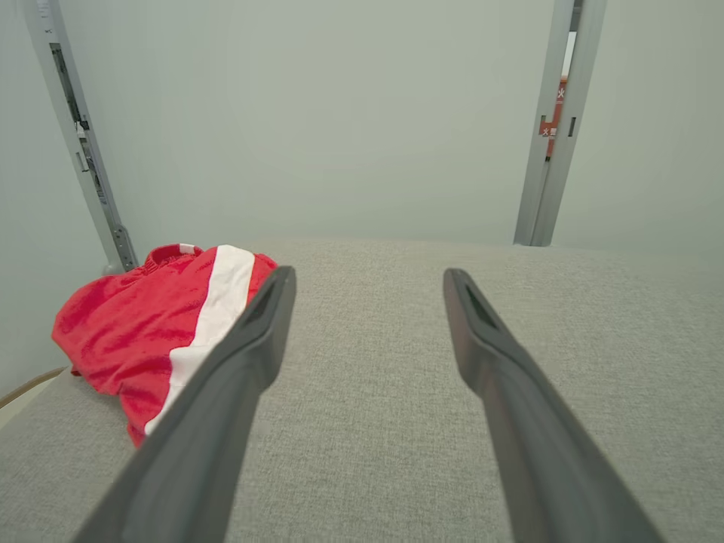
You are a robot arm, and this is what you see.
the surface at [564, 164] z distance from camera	70.5 cm.
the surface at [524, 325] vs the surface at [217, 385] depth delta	26.0 cm.
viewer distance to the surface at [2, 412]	53.2 cm.
